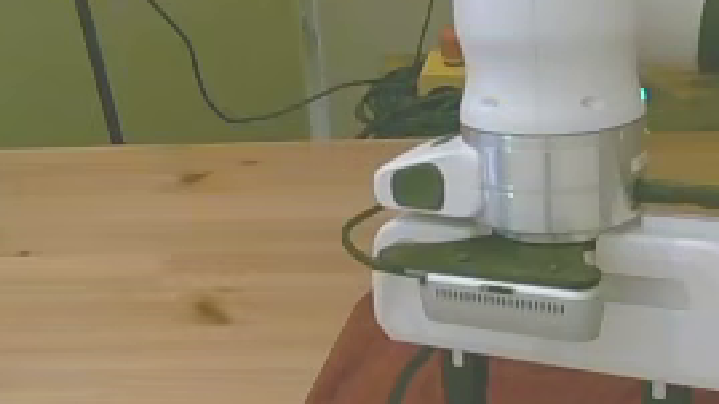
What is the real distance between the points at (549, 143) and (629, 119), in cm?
4.7
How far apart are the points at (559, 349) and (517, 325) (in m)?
0.024
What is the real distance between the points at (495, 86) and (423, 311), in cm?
13.9
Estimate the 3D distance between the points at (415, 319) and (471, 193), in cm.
9.6
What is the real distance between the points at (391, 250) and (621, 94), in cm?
14.8
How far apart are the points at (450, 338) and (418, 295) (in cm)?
2.8
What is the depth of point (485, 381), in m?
0.563
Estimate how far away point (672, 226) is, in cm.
48.1
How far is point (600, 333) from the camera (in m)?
0.506
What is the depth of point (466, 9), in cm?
46.6
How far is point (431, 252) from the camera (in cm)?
54.1
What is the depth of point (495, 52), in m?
0.461
